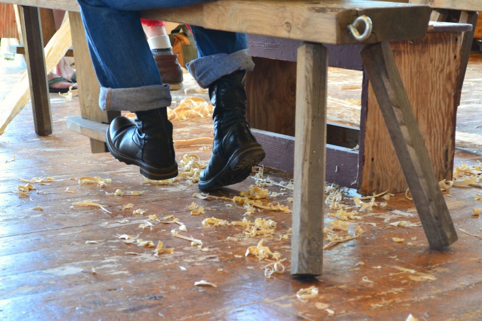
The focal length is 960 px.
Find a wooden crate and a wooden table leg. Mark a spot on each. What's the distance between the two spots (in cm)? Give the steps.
Wooden crate: pixel (373, 127), depth ≈ 224.6 cm
Wooden table leg: pixel (309, 162), depth ≈ 177.3 cm
Offset in the image plane ≈ 20.2 cm
Depth offset = 224.6 - 177.3 = 47.3 cm
Straight-line distance = √(offset in the image plane² + depth offset²) = √(20.2² + 47.3²) = 51.4 cm
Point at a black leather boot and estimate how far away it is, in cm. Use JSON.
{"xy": [230, 135], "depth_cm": 218.6}
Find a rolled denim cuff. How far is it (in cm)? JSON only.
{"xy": [135, 98], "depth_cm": 212.1}
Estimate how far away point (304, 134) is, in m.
1.771
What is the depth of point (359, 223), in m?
2.090
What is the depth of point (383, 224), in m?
2.081
